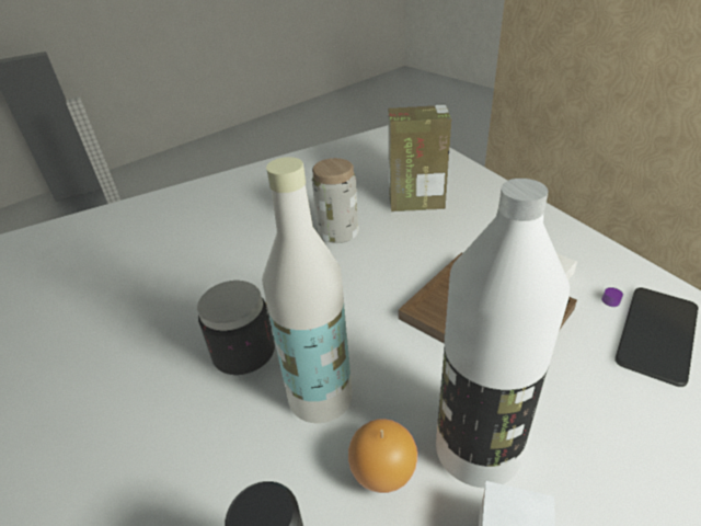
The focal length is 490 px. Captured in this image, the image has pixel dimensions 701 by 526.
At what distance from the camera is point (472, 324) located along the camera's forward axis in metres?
0.367

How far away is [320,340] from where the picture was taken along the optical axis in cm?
47.8

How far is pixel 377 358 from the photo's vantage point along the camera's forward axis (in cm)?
62.7

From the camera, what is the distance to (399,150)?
822 mm

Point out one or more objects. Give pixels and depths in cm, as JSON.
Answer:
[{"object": "box", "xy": [418, 157], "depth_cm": 82.9}, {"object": "cap", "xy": [612, 297], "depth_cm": 66.6}, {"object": "jar", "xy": [335, 199], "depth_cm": 77.0}, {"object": "bottle", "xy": [498, 339], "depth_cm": 36.1}]

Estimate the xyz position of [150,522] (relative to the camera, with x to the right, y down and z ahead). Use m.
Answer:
(-0.195, 0.252, 0.482)

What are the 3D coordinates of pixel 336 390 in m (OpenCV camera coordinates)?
(-0.015, 0.138, 0.534)

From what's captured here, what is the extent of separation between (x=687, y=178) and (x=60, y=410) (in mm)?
1107

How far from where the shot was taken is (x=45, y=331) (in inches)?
27.66

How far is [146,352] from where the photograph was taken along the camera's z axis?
0.659m

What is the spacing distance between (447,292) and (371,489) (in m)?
0.323

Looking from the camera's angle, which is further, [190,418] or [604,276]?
[604,276]

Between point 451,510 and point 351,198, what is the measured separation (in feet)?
1.534

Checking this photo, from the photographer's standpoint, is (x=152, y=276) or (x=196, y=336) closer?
(x=196, y=336)

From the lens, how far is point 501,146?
1.372 m

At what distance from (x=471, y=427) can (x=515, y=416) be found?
0.132ft

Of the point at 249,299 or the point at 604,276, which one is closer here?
the point at 249,299

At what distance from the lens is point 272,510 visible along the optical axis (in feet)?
1.147
